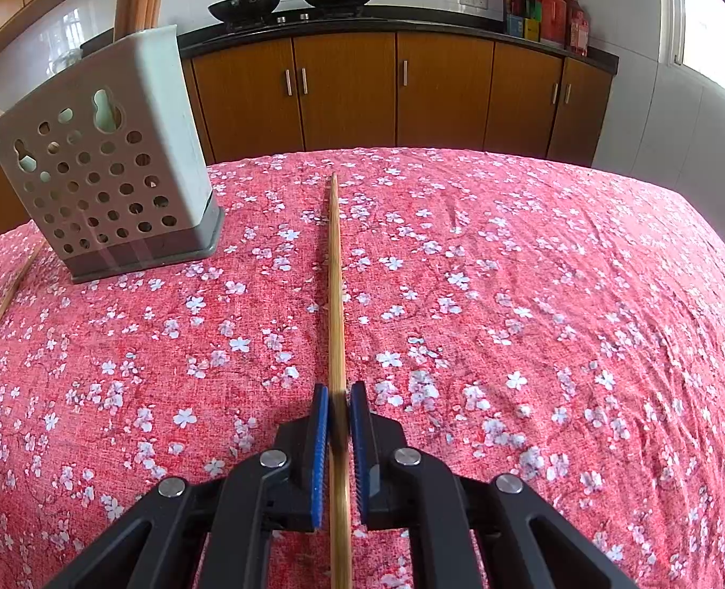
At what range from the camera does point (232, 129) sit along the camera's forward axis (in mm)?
1128

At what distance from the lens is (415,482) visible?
0.07 meters

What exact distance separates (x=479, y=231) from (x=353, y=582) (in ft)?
0.69

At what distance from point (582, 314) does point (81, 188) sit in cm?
30.4

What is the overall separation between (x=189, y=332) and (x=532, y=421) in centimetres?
16.9

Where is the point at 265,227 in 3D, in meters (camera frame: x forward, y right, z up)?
(0.213, -0.064, 0.046)

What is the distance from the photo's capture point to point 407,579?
8.1cm

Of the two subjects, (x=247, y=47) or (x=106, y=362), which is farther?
(x=247, y=47)

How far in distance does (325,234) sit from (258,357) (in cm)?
9.5

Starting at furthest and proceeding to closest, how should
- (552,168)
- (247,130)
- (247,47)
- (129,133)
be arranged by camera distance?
(247,130) > (247,47) > (552,168) > (129,133)

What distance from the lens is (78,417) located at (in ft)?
0.37

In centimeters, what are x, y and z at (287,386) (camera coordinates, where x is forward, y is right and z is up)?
(13.4, -3.2, -3.9)

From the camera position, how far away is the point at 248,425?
0.394ft

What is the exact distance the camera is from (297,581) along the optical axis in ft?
0.26

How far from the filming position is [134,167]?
13.8cm

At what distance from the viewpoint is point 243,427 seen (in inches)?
4.70

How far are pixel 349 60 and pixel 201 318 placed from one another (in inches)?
48.49

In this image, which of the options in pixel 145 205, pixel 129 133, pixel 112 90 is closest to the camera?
pixel 112 90

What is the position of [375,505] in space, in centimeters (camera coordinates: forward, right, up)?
(6.4, 0.4, -4.8)

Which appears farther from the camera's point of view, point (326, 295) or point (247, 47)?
point (247, 47)

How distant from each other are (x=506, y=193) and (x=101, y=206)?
0.30 metres

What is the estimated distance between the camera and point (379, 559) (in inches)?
3.40

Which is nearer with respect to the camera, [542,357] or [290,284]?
[542,357]
